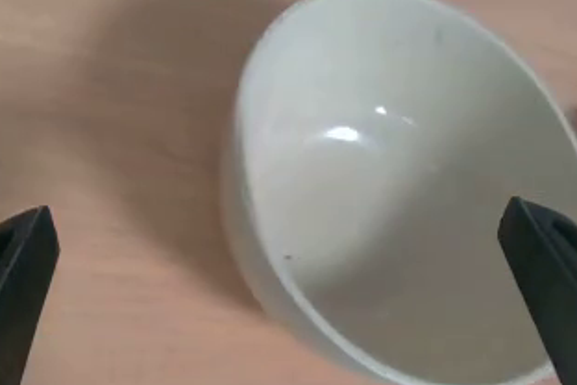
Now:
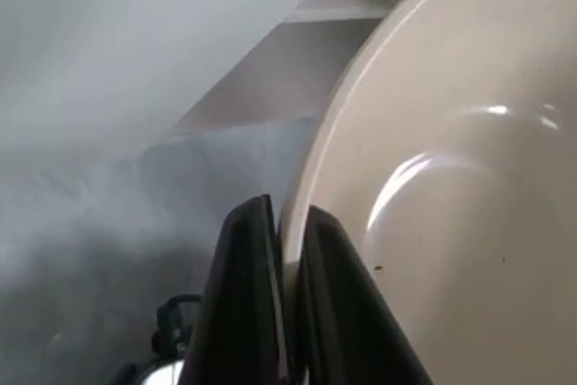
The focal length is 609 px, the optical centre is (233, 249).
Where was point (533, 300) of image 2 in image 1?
out of view
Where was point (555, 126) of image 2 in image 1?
out of view
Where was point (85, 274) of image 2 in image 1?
out of view
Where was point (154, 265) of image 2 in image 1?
out of view
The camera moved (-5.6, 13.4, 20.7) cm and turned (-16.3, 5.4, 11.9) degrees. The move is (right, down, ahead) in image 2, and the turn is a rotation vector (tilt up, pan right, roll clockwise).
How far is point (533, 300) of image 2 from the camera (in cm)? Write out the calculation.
In image 1: out of view, so can't triangulate
Depth by eye ≈ 15.8 cm
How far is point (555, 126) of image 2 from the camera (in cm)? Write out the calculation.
In image 1: out of view, so can't triangulate
Depth by eye ≈ 15.4 cm
